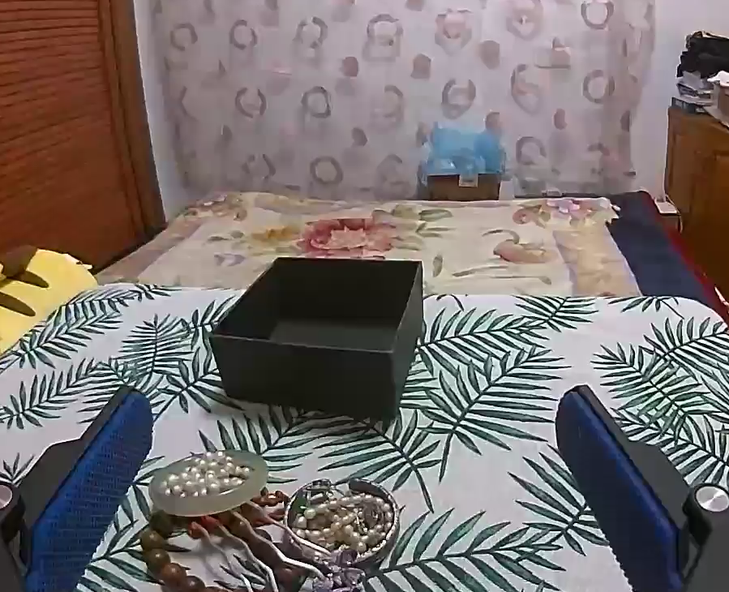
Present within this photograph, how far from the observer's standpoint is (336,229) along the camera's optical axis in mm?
1406

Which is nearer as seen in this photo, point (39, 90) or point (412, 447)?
point (412, 447)

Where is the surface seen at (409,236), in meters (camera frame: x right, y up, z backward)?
(0.122, 0.159, -1.331)

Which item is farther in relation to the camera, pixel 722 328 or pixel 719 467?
pixel 722 328

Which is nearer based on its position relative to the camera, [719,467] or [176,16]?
[719,467]

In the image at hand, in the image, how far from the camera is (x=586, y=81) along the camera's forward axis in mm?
1869

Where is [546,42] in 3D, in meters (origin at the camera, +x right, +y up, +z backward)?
(0.787, 1.067, -1.839)

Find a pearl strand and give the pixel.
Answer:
(207, 480)

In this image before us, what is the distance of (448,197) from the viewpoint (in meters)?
1.962

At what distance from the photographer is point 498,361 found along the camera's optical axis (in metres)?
0.371

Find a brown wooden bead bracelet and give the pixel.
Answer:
[180, 576]

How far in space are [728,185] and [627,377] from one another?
1.640 m

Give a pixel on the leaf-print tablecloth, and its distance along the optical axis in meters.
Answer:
(519, 517), 0.246 meters

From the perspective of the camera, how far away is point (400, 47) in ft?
6.458

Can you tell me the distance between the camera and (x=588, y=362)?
13.91 inches

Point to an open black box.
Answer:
(321, 335)

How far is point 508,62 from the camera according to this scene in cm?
192.8

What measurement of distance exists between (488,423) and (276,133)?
213.4 cm

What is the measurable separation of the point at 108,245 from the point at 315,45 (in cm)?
130.6

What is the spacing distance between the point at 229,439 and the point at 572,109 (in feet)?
6.911

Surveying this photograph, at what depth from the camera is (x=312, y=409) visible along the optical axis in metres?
0.339
